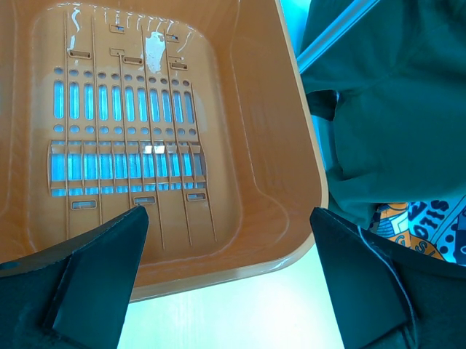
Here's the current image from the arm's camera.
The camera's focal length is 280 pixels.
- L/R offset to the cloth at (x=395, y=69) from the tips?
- Right by 7.8 in.
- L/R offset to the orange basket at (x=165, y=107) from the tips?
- Left by 3.7 in.
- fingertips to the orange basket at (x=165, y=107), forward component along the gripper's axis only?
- ~9.5 in.
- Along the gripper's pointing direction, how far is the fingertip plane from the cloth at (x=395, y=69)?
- ~9.5 in.
